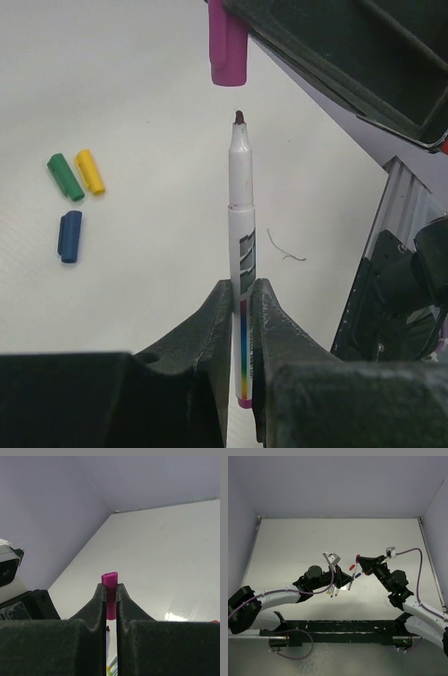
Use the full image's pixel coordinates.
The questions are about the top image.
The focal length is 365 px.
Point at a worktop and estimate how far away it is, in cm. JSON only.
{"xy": [147, 112], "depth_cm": 38.7}
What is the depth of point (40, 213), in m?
0.28
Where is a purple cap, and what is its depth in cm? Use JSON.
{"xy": [228, 45], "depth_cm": 10.6}
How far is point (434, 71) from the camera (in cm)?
12.2
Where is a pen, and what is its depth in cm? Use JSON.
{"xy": [240, 201], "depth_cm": 12.7}
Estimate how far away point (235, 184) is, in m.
0.12
